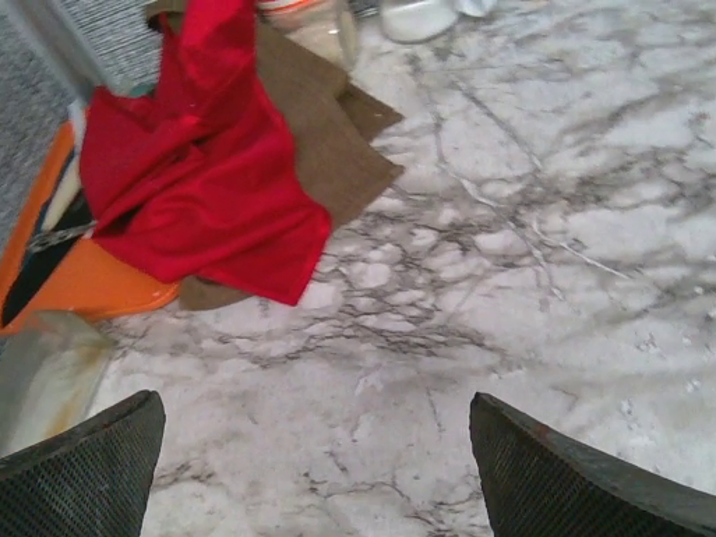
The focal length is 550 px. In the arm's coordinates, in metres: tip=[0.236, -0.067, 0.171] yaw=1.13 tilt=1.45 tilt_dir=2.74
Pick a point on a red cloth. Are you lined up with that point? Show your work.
Red cloth: pixel (194, 191)
Going straight down, the gripper lands at: (410, 535)
Error right in the picture ≈ -0.132 m
Error up in the picture ≈ 0.246 m
Picture right, in the arm's axes = (cos(yaw), sin(yaw)) = (cos(1.13), sin(1.13)) = (0.427, 0.904)
Picture up, in the arm's axes = (-sin(yaw), cos(yaw)) = (-0.904, 0.427)
Move = error right × picture right + error up × picture up = -0.132 × (0.427, 0.904) + 0.246 × (-0.904, 0.427) = (-0.279, -0.014) m
Target = tip + move = (0.236, -0.067) + (-0.279, -0.014) = (-0.043, -0.081) m
Length of the move = √((-0.279)² + (-0.014)²) = 0.279 m
Lined up (within 0.02 m)? 0.279 ≥ 0.02, so no
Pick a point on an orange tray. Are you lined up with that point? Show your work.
Orange tray: pixel (91, 285)
Going straight down, the gripper lands at: (410, 535)
Error right in the picture ≈ -0.258 m
Error up in the picture ≈ 0.226 m
Picture right, in the arm's axes = (cos(yaw), sin(yaw)) = (cos(1.13), sin(1.13)) = (0.427, 0.904)
Picture up, in the arm's axes = (-sin(yaw), cos(yaw)) = (-0.904, 0.427)
Move = error right × picture right + error up × picture up = -0.258 × (0.427, 0.904) + 0.226 × (-0.904, 0.427) = (-0.314, -0.137) m
Target = tip + move = (0.236, -0.067) + (-0.314, -0.137) = (-0.078, -0.204) m
Length of the move = √((-0.314)² + (-0.137)²) = 0.343 m
Lined up (within 0.02 m)? 0.343 ≥ 0.02, so no
